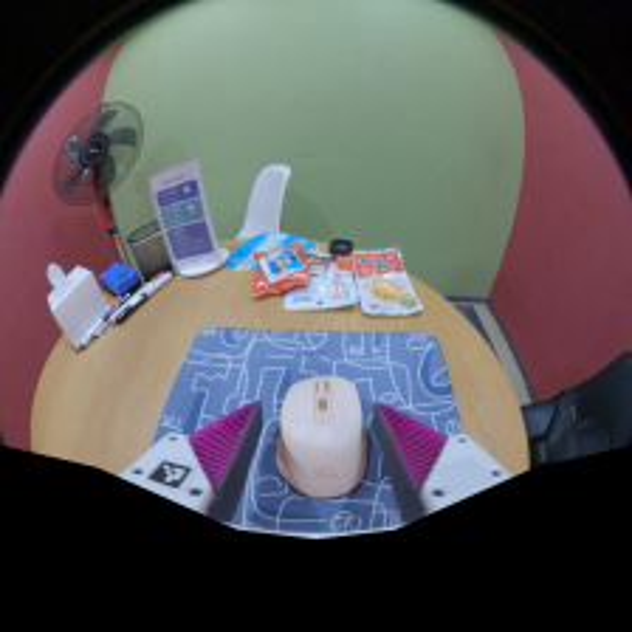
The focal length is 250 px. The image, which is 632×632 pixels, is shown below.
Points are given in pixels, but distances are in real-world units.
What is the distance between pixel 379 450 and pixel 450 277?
4.621ft

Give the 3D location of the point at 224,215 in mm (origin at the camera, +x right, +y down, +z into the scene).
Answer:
(-465, -502, 1116)

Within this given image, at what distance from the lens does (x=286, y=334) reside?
0.292 m

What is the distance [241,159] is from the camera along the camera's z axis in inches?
36.28

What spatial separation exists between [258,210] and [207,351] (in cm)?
71.7

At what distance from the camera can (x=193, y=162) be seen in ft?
0.962

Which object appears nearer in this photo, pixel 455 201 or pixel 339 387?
pixel 339 387

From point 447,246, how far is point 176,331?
133.5 centimetres

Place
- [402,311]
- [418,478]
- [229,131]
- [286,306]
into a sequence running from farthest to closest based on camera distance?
[229,131] → [286,306] → [402,311] → [418,478]

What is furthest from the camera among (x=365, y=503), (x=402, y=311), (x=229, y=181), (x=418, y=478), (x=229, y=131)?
(x=229, y=181)

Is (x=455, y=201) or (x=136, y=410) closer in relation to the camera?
(x=136, y=410)

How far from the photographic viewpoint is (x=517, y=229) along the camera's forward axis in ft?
3.221

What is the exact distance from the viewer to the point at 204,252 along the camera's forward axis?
15.38 inches

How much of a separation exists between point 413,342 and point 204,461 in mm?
251

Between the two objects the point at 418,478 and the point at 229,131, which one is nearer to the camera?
the point at 418,478

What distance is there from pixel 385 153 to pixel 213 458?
46.23 inches

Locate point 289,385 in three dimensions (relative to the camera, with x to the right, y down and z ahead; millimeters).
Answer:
(-27, 70, 240)

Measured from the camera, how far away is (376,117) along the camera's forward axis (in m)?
0.772

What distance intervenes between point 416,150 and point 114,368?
4.130ft

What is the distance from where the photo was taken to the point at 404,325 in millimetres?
297

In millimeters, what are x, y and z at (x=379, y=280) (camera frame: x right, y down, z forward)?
(94, -51, 358)

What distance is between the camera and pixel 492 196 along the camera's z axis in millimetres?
941

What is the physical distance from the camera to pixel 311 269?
379 millimetres
